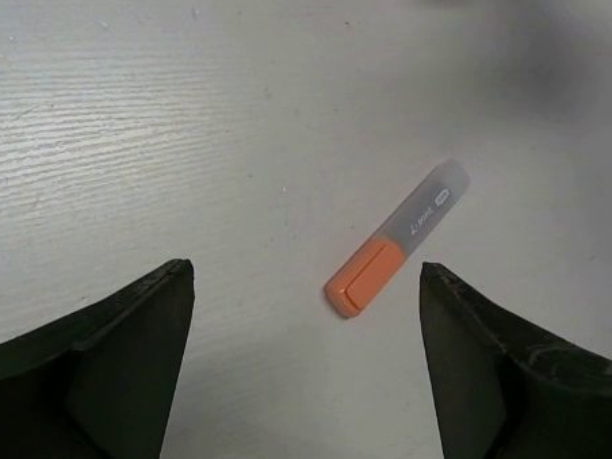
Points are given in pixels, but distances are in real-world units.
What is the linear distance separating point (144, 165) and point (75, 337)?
0.169 metres

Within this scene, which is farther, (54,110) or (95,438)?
(54,110)

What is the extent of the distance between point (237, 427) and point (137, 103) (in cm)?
16.1

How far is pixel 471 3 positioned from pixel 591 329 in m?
0.249

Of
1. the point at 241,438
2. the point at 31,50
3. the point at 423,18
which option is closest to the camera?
the point at 31,50

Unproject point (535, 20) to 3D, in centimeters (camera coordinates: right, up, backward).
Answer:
(16.9, 15.4, -38.0)

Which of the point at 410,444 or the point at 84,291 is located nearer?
the point at 84,291

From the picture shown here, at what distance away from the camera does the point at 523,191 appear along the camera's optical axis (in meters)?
0.361

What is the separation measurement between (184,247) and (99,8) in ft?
0.383

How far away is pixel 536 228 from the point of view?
36.5 cm

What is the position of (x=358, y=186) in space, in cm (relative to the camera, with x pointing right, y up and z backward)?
(3.0, 2.5, -30.0)

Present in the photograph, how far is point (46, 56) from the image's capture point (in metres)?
0.232

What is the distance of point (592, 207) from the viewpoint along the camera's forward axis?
1.295ft

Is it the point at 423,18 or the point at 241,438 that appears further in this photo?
the point at 423,18

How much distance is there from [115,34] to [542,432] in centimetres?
24.5

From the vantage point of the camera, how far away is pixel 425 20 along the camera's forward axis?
332 millimetres

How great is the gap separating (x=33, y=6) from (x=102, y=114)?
5.4cm

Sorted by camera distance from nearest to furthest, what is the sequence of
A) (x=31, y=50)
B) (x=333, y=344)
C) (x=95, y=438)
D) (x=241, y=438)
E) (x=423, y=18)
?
(x=95, y=438) → (x=31, y=50) → (x=241, y=438) → (x=333, y=344) → (x=423, y=18)

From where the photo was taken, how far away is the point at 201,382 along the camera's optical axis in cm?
25.4

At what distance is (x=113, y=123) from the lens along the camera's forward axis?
0.243 m

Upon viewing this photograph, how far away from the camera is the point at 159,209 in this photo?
25.0 centimetres

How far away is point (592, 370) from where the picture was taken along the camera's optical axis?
0.073 metres

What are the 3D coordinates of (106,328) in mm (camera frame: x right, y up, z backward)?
(-35, -18, -96)
